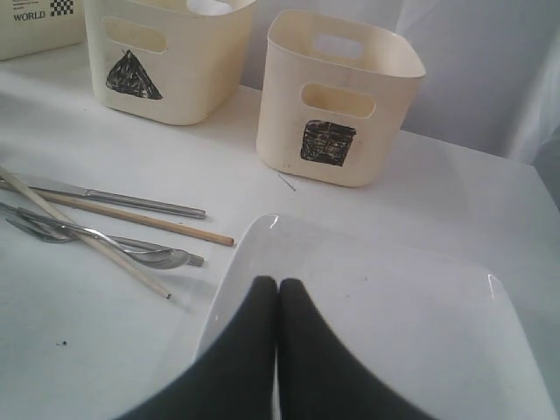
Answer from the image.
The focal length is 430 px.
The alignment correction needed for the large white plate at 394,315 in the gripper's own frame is 99 mm to the right and 151 mm down.
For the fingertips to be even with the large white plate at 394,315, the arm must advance 201 mm.
